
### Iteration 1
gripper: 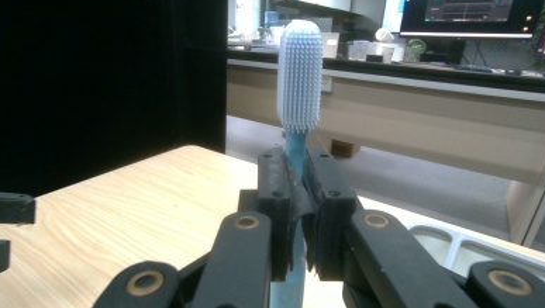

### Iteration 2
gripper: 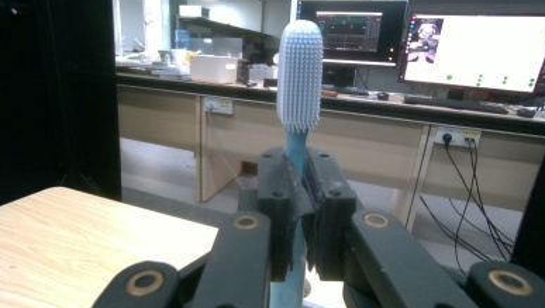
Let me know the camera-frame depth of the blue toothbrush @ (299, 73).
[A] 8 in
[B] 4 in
B
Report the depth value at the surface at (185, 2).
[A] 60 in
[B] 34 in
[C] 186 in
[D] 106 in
C
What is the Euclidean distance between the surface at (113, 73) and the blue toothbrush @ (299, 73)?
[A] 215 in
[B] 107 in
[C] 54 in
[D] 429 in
C
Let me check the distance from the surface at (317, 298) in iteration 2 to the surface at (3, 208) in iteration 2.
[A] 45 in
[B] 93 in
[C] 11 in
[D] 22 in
D
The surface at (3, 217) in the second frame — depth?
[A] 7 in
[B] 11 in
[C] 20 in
C
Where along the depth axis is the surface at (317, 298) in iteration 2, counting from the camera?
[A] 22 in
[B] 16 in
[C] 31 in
B
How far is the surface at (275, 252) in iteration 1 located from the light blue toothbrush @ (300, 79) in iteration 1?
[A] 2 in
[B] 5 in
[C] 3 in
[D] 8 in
A
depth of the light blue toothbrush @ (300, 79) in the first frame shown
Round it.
4 in
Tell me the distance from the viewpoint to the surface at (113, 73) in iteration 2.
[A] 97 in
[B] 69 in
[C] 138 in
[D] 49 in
D
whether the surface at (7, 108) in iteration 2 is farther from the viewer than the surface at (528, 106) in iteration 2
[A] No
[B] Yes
A
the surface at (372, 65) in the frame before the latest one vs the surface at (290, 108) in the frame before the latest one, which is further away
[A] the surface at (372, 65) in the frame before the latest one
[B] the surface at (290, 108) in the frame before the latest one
A
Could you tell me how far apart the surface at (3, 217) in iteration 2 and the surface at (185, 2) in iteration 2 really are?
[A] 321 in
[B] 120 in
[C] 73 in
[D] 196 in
D
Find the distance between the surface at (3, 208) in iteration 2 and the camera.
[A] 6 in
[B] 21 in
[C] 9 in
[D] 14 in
B
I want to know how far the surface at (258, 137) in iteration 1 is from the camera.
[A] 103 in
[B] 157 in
A
